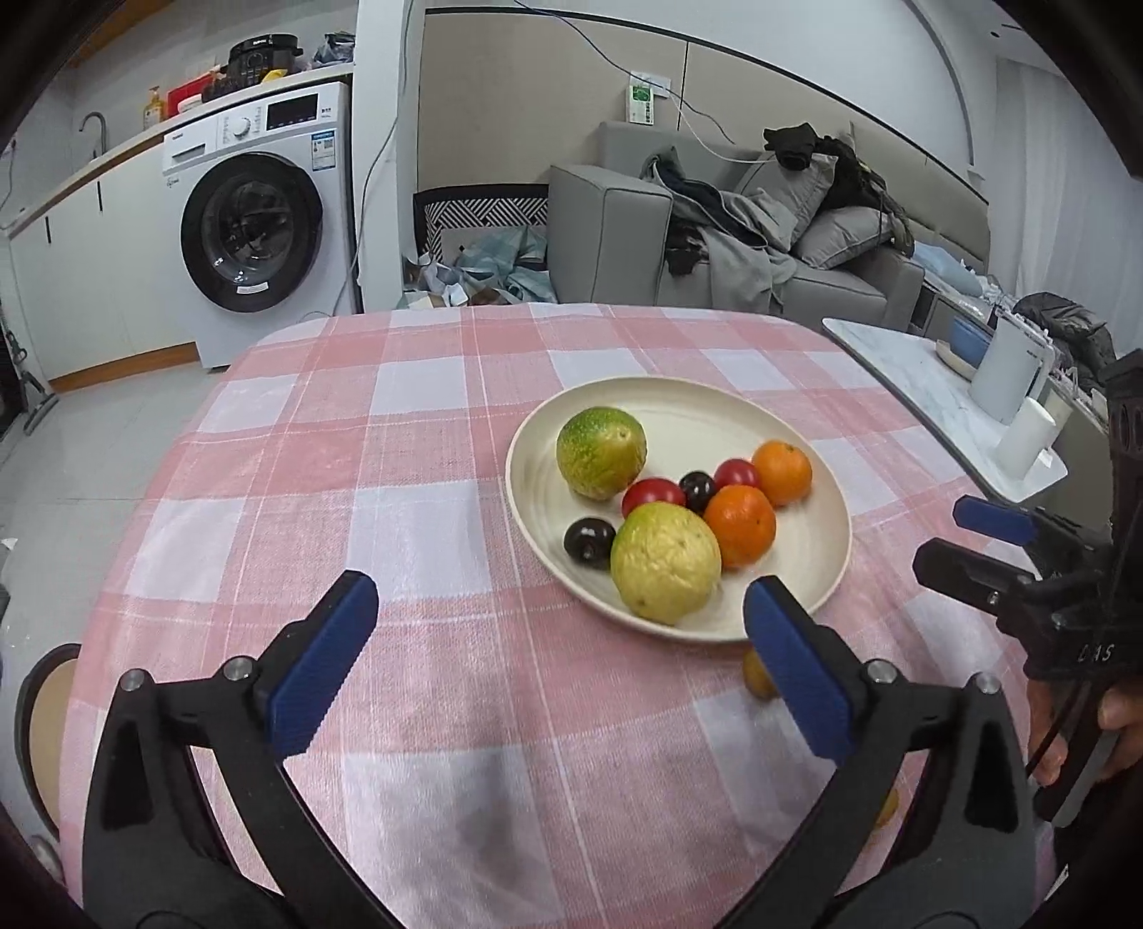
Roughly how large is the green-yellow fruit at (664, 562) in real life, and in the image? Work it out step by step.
Physical size ≈ 4.7 cm
Endpoints: (638, 615), (690, 511)
Size in pixels = √((690 - 638)² + (615 - 511)²) = 116 px
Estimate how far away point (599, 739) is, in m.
0.144
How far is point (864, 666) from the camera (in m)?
0.065
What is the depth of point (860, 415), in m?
0.348
